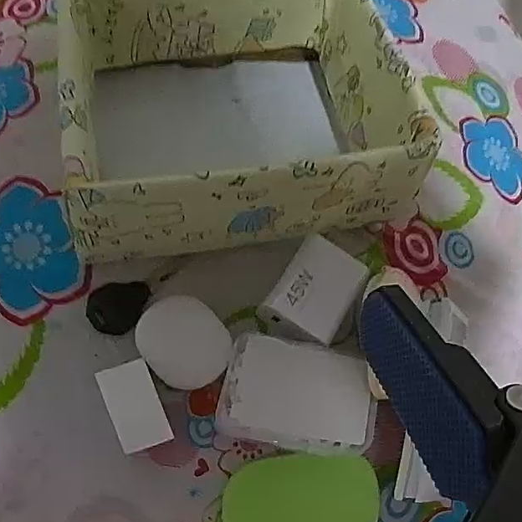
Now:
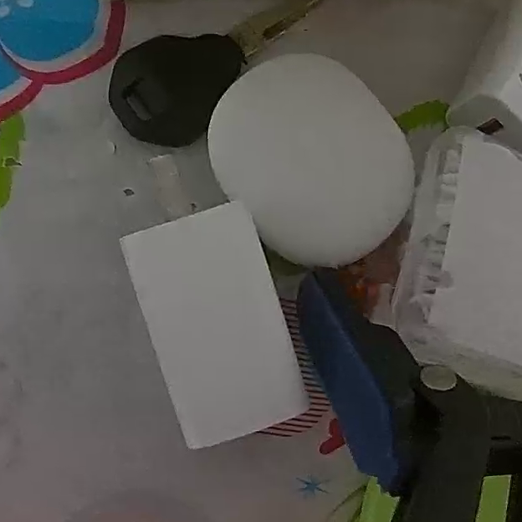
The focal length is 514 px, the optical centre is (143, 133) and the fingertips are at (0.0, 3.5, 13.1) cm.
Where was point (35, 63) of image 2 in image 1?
[48, 294]
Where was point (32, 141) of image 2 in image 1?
[49, 332]
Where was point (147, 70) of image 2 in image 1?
[104, 303]
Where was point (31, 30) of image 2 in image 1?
[45, 277]
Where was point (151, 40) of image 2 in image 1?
[106, 285]
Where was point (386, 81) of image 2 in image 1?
[223, 298]
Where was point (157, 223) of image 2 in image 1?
[111, 367]
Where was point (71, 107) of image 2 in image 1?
[67, 316]
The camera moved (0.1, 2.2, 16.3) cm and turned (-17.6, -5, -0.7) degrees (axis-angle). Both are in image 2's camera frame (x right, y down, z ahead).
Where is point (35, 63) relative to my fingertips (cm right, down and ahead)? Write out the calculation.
Same point in image 1: (48, 294)
Lens distortion: too large to triangulate
Depth by eye ≈ 14.6 cm
Right of the camera = (x - centre x) * depth / focal length = (35 - 143) * 14.6 / 514 = -3.1 cm
Down from the camera = (y - centre y) * depth / focal length = (63 - 133) * 14.6 / 514 = -2.0 cm
From the fingertips = (right, down, depth) - fingertips = (-3.1, -2.0, 14.6) - (0.0, 3.5, 13.1) = (-3.1, -5.5, 1.5) cm
Would the fingertips close on that exact spot? no
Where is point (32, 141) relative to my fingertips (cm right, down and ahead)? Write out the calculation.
Same point in image 1: (49, 332)
Lens distortion: too large to triangulate
Depth by eye ≈ 14.0 cm
Right of the camera = (x - centre x) * depth / focal length = (32 - 143) * 14.0 / 514 = -3.0 cm
Down from the camera = (y - centre y) * depth / focal length = (141 - 133) * 14.0 / 514 = 0.2 cm
From the fingertips = (right, down, depth) - fingertips = (-3.0, 0.2, 14.0) - (0.0, 3.5, 13.1) = (-3.0, -3.3, 0.9) cm
Would the fingertips close on that exact spot? no
